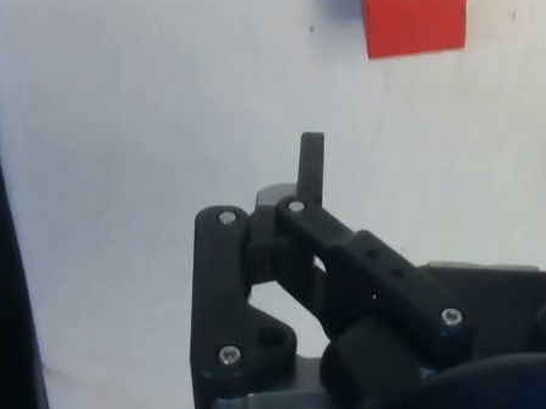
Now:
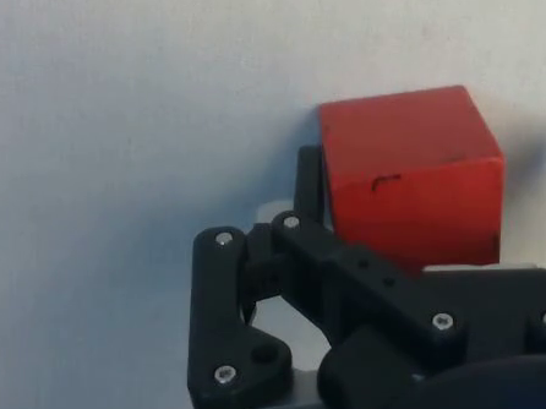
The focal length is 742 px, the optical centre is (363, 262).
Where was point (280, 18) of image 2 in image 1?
out of view
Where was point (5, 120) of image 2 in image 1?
out of view
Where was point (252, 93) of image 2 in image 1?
out of view
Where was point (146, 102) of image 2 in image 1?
out of view
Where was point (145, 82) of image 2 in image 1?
out of view
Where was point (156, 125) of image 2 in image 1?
out of view
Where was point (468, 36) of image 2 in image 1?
out of view
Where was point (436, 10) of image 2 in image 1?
out of view
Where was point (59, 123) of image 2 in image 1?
out of view
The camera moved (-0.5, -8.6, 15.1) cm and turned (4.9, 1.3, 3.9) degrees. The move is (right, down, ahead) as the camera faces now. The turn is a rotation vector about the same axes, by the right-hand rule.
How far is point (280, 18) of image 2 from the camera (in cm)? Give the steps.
Same point in image 1: out of view, so can't triangulate
Estimated depth ≈ 22.8 cm
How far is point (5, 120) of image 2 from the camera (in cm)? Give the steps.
Same point in image 1: out of view, so can't triangulate
Estimated depth ≈ 23.6 cm
